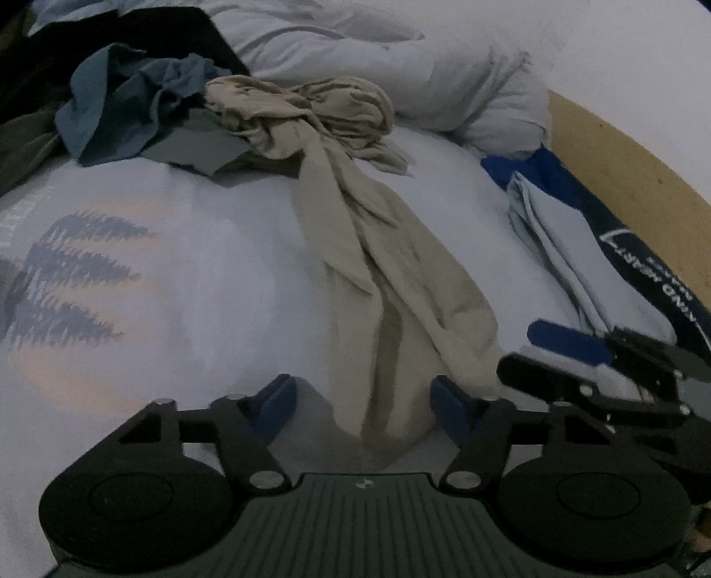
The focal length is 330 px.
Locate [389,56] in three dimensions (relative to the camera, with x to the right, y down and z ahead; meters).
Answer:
(0.044, -0.485, 0.527)

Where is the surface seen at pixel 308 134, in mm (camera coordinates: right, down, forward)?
(-49, -139, 249)

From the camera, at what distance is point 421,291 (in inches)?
8.43

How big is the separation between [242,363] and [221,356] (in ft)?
0.04

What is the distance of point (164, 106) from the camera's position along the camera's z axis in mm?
238

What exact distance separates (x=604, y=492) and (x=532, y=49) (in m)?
1.63

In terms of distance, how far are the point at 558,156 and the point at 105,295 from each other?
1411 millimetres

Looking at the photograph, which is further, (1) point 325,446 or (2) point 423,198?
(2) point 423,198

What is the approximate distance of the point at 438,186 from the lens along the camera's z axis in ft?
1.51

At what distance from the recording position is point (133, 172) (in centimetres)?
20.2

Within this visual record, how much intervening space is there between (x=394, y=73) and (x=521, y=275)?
470 mm

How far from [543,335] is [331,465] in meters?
0.15

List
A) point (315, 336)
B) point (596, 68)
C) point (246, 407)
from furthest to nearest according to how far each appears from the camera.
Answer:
point (596, 68)
point (315, 336)
point (246, 407)

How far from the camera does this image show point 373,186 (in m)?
0.30

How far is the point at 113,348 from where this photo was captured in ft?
0.38

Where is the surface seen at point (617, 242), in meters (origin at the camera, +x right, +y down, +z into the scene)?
(0.622, -0.147, 0.643)

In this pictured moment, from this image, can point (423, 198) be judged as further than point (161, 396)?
Yes

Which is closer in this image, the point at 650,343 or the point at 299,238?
the point at 650,343

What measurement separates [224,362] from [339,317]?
0.07 metres

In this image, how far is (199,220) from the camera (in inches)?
7.75

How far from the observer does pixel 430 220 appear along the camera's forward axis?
353 millimetres

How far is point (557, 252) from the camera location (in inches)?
16.19

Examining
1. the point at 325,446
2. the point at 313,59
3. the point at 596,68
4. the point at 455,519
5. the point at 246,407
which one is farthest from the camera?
the point at 596,68
